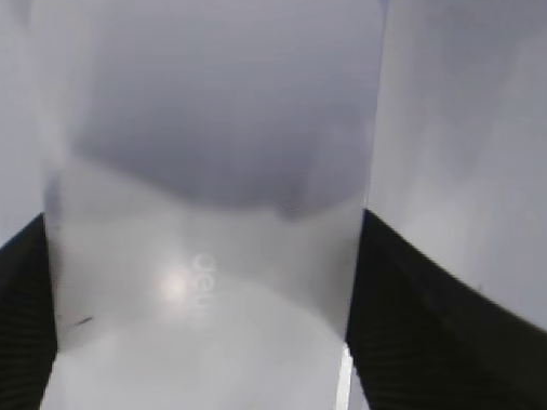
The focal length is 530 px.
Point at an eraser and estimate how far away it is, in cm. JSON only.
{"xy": [204, 139], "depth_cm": 9.6}
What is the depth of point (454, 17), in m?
0.15
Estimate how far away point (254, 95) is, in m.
0.09
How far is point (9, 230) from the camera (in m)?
0.16
